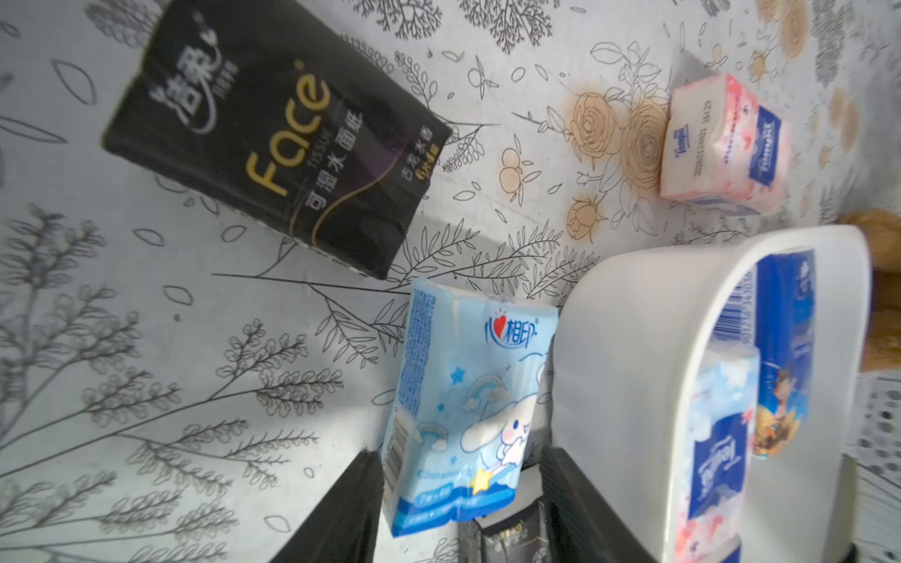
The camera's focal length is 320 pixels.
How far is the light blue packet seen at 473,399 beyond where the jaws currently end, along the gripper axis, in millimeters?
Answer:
10 millimeters
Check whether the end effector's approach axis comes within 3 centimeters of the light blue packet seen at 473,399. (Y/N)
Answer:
Y
